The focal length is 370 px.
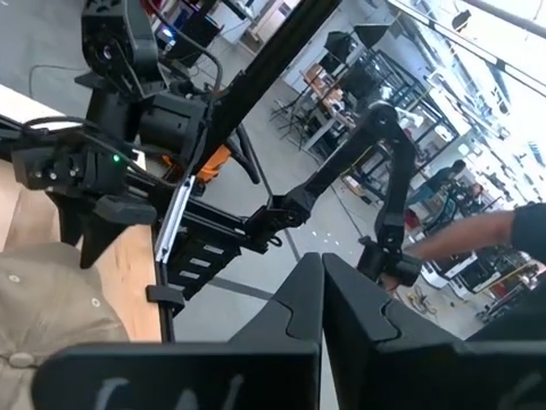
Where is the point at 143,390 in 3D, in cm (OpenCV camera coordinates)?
(-1.2, 1.7, 3.4)

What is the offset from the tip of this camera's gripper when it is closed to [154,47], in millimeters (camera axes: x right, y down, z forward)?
(-147, -195, 306)

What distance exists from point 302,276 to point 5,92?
72.4 cm

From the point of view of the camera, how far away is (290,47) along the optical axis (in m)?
0.537

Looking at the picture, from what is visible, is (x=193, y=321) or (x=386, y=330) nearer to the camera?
(x=386, y=330)

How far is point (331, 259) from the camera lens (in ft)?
0.323

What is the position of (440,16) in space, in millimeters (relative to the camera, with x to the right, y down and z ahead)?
(1983, -2225, 4250)

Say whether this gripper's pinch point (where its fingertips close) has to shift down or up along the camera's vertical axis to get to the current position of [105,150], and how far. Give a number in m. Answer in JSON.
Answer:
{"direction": "up", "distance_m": 0.079}

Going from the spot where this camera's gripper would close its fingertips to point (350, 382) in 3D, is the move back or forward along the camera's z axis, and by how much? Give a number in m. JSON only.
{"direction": "back", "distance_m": 0.036}

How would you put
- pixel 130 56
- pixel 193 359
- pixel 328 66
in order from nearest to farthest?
pixel 193 359 → pixel 130 56 → pixel 328 66

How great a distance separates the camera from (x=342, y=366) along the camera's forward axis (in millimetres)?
78

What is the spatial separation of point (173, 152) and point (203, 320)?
5.126 ft

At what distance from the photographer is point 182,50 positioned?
375.4 centimetres

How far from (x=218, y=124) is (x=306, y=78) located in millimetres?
4716

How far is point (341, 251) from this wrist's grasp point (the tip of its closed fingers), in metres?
3.794

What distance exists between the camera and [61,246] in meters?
0.441

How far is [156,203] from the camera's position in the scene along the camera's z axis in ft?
2.168

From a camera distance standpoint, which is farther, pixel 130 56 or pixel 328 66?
pixel 328 66

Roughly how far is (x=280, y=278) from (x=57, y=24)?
2.610 m

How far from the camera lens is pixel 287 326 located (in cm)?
6.3

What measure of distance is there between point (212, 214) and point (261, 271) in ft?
5.873

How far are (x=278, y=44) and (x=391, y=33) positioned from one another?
486.2 cm

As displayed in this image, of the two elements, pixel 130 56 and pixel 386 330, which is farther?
pixel 130 56

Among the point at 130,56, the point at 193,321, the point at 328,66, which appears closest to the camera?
the point at 130,56

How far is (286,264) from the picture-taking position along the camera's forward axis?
2.816 m

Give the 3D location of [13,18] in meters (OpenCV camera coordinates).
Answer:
(-1.760, -1.261, 2.559)

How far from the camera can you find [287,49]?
1.768ft
